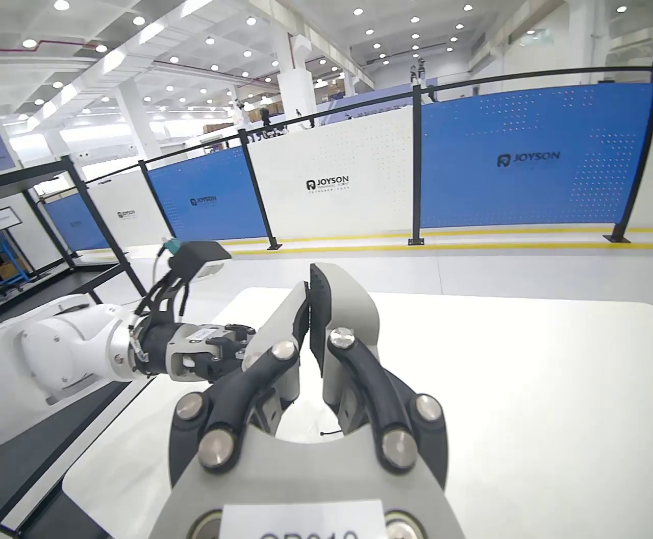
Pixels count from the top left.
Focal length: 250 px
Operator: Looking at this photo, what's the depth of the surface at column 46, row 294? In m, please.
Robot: Around 0.72 m
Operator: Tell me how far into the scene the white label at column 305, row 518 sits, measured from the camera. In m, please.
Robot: Around 0.05 m
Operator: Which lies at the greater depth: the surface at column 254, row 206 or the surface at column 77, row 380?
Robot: The surface at column 254, row 206
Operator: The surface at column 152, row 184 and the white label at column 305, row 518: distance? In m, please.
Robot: Around 2.92 m
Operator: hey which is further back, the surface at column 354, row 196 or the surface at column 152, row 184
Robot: The surface at column 152, row 184
